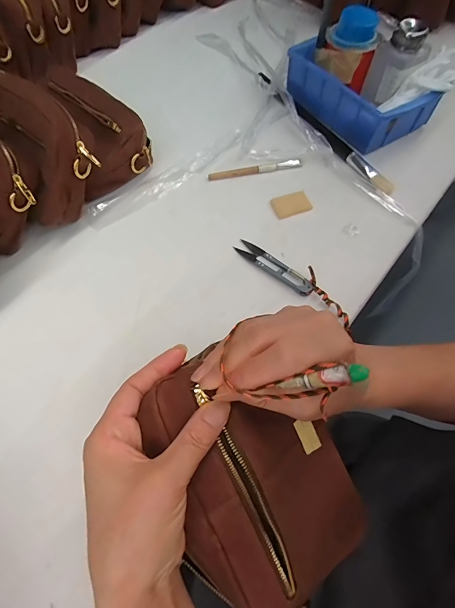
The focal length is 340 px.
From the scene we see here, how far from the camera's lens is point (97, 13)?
1.855ft

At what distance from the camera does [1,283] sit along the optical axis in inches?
15.15

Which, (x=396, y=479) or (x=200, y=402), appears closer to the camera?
(x=200, y=402)

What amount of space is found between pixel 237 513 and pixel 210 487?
0.026m

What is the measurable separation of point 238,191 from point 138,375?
0.960 ft

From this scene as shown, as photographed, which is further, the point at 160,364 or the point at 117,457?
the point at 160,364

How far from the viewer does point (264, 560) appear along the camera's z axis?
8.82 inches

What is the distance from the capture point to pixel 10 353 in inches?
13.57

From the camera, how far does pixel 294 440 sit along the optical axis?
0.255m

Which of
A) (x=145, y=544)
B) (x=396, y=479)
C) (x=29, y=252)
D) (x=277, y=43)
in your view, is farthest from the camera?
(x=277, y=43)

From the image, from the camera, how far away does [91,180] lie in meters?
0.418

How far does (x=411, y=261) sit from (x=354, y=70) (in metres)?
0.284

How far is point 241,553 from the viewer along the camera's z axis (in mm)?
221

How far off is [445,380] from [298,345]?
0.598 feet

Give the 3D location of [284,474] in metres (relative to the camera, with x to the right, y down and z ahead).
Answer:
(0.040, 0.120, 0.239)

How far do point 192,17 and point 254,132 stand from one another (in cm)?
37.7

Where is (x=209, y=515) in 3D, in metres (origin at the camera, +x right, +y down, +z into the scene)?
(-0.012, 0.136, 0.218)

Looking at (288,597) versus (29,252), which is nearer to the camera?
(288,597)

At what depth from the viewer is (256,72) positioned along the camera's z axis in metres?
0.559

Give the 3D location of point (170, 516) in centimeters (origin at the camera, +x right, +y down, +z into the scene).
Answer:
(-3.0, 11.4, 18.1)

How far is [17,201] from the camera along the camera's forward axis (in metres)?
0.345

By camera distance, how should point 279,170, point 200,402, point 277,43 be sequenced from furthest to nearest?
point 277,43 > point 279,170 > point 200,402

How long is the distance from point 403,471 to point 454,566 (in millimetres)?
91
